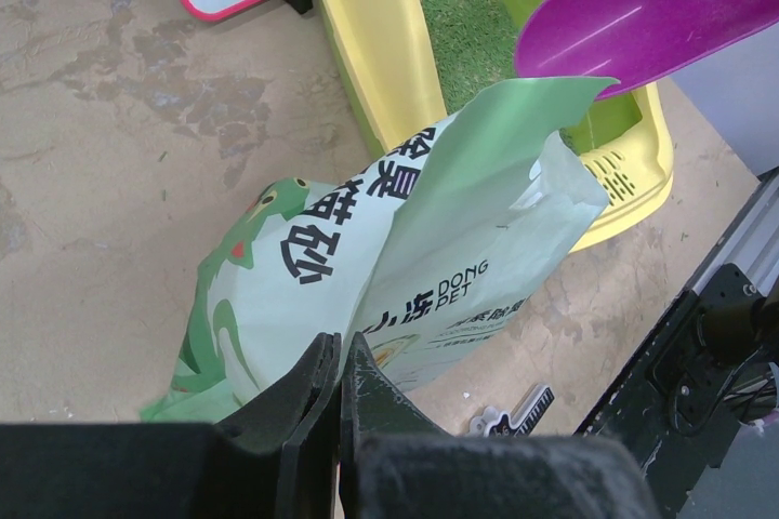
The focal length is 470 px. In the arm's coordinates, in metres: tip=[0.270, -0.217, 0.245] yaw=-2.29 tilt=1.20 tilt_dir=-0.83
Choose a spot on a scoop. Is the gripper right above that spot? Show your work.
Scoop: pixel (629, 40)
Where the gripper would land: (270, 395)
Error right in the picture ≈ 0.124 m
Error up in the picture ≈ 0.141 m
Picture right, in the arm's axes = (cos(yaw), sin(yaw)) = (cos(-2.29), sin(-2.29)) = (-0.659, -0.752)
Picture up, in the arm's axes = (-sin(yaw), cos(yaw)) = (0.752, -0.659)
Move = error right × picture right + error up × picture up = 0.124 × (-0.659, -0.752) + 0.141 × (0.752, -0.659) = (0.024, -0.186) m
Goal = tip + move = (0.270, -0.217) + (0.024, -0.186) = (0.294, -0.403) m
Distance to move = √(0.024² + (-0.186)²) = 0.188 m
Lined up (within 0.02 m)? 0.188 ≥ 0.02, so no
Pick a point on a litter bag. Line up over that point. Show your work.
Litter bag: pixel (406, 254)
Where the gripper would land: (270, 395)
Error right in the picture ≈ 0.020 m
Error up in the picture ≈ 0.029 m
Picture right, in the arm's axes = (cos(yaw), sin(yaw)) = (cos(-2.29), sin(-2.29)) = (-0.659, -0.752)
Picture up, in the arm's axes = (-sin(yaw), cos(yaw)) = (0.752, -0.659)
Move = error right × picture right + error up × picture up = 0.020 × (-0.659, -0.752) + 0.029 × (0.752, -0.659) = (0.009, -0.034) m
Goal = tip + move = (0.270, -0.217) + (0.009, -0.034) = (0.279, -0.251) m
Distance to move = √(0.009² + (-0.034)²) = 0.035 m
Lined up to begin with (within 0.02 m)? 0.035 ≥ 0.02, so no
